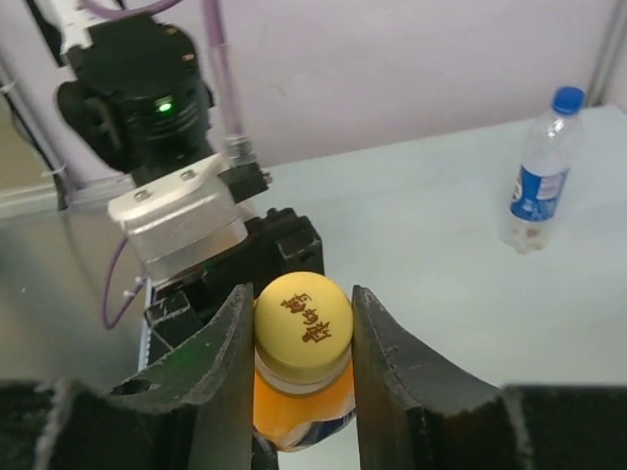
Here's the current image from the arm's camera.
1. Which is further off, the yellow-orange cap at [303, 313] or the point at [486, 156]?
The point at [486, 156] is the farther one.
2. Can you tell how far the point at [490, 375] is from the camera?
Approximately 55.2 centimeters.
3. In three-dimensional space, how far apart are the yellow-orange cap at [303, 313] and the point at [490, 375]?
That's roughly 48.9 centimeters.
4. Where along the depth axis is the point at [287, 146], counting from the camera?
Around 92.6 centimeters.
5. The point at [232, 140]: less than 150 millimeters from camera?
No.
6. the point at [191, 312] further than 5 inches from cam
Yes.
